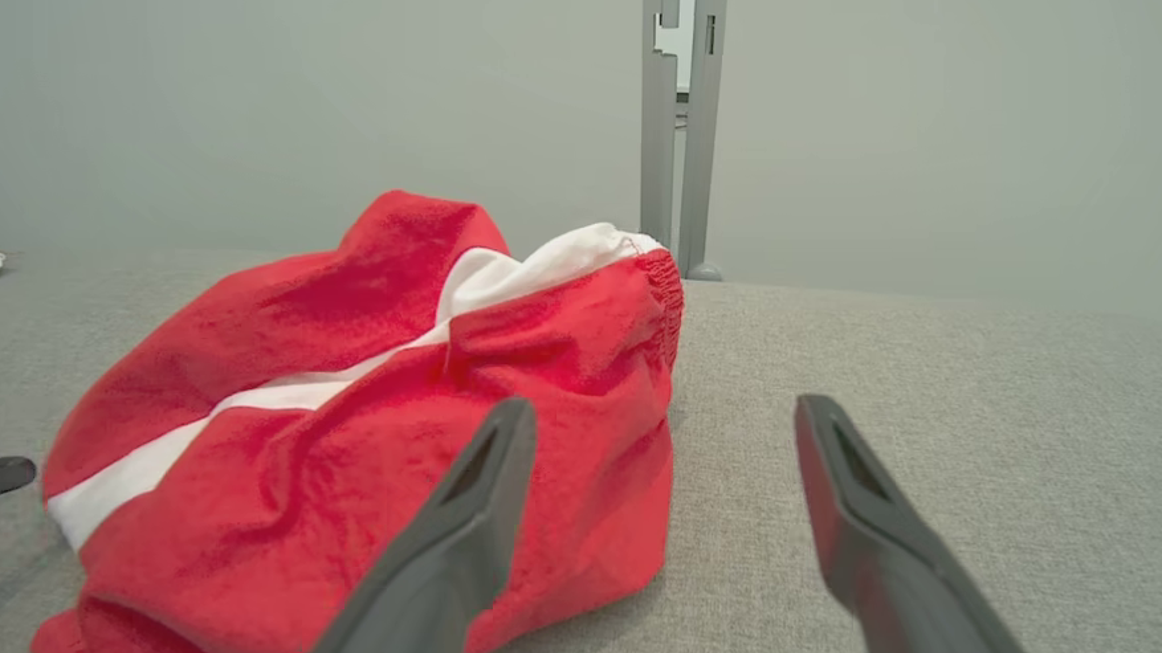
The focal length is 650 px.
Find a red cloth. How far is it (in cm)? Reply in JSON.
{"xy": [244, 469], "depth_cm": 18.7}
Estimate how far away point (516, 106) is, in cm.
68.9
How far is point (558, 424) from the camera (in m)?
0.197
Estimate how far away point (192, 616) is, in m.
0.163
